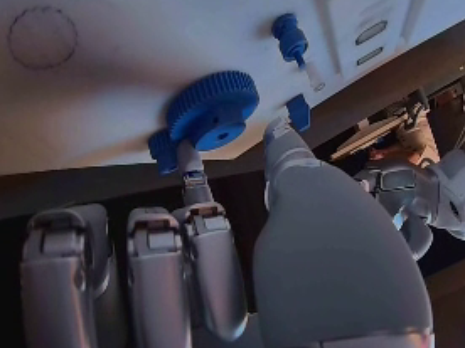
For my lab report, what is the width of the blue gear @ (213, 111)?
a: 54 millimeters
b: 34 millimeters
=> a
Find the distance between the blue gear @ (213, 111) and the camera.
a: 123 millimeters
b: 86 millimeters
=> a
